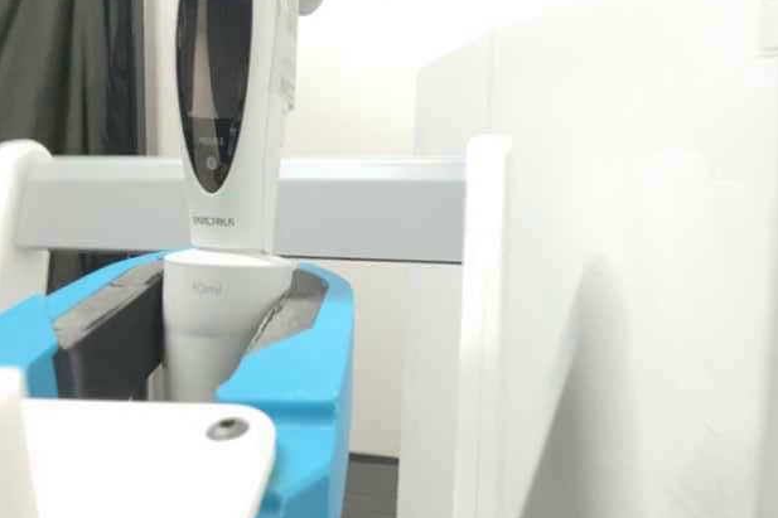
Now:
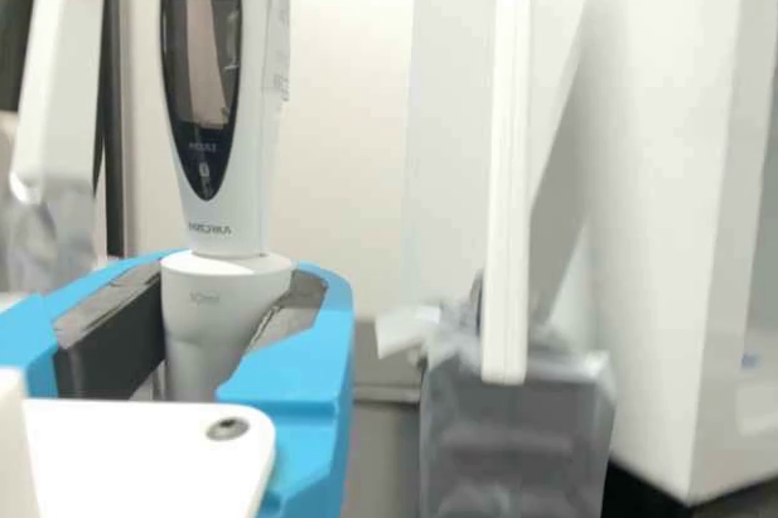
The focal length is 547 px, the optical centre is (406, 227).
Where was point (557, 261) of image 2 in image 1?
out of view
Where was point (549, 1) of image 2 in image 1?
[542, 254]
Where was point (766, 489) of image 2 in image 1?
out of view
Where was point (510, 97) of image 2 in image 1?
[474, 471]
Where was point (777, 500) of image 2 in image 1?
out of view
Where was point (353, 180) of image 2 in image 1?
[377, 275]
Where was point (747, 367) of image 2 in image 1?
out of view
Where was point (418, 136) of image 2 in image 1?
[416, 324]
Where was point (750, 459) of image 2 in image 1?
out of view
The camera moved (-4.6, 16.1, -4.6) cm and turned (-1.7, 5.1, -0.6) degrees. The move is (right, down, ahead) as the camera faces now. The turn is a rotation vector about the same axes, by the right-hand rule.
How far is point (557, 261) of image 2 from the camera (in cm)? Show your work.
Same point in image 1: out of view, so can't triangulate
Depth ≈ 37.3 cm
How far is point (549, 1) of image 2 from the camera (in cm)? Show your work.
Same point in image 1: (542, 254)
Lens distortion: small
With the camera's turn undone = (542, 254) rotated by (1.7, -5.1, 0.6) degrees = (491, 239)
Parallax in y = 239 - 1 = 238 px
Pixels from centre = 239 - 227 = 12 px
Depth = (focal length * move down - pixels from centre * move ahead) / parallax = (547 * 16.1 - 12 * (-4.6)) / 238 = (8806.7 - (-55.2)) / 238 = 8861.9 / 238 = 37.2 cm
